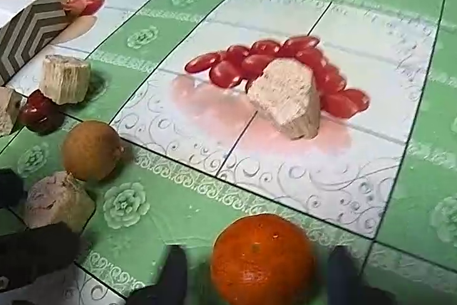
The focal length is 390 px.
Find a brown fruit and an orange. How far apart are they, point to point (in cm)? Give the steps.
Brown fruit: at (92, 147), depth ≈ 15.4 cm
Orange: at (263, 267), depth ≈ 10.9 cm
Difference across the image ≈ 7.9 cm
Depth difference = 15.4 − 10.9 = 4.5 cm
Distance = √(difference across the image² + depth difference²) = √(7.9² + 4.5²) = 9.1 cm
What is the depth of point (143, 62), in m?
0.215
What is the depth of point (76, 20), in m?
0.266
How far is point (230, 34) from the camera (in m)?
0.219
